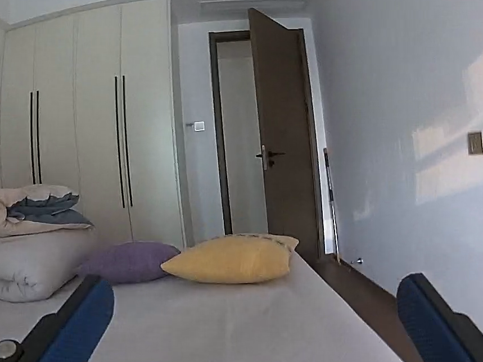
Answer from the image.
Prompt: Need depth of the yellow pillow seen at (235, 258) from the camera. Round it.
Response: 111 cm.

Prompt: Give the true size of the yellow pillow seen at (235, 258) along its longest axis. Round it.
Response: 41 cm end to end.

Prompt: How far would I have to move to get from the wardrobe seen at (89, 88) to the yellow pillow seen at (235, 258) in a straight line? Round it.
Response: My estimate is 225 cm.

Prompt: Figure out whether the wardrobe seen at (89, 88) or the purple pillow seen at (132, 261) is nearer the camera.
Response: The closer one is the purple pillow.

